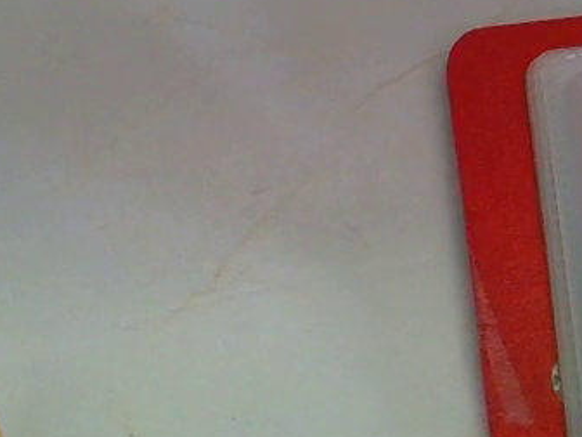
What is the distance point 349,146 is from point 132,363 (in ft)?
0.159

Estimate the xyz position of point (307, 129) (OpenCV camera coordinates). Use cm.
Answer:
(0.3, -1.4, 10.9)

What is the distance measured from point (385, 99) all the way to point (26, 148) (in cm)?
5.9

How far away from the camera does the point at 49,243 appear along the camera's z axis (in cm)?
11.3

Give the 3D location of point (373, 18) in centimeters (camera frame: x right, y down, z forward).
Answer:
(1.3, -3.3, 10.9)

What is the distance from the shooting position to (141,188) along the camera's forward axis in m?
0.112

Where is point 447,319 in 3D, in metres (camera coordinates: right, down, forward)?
(0.024, 0.016, 0.105)

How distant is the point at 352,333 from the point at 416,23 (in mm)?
51

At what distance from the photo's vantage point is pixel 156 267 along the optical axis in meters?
0.110

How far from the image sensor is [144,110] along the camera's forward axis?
11.2 centimetres

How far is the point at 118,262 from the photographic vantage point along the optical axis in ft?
0.365

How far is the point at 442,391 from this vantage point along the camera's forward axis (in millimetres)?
105

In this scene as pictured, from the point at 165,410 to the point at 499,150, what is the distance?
0.216 feet

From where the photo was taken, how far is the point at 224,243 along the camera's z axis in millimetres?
110

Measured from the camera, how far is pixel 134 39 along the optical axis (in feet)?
0.371

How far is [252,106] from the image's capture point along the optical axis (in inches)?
4.34

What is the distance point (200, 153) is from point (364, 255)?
0.102 ft

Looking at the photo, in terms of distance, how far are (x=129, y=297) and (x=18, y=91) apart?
0.039 meters
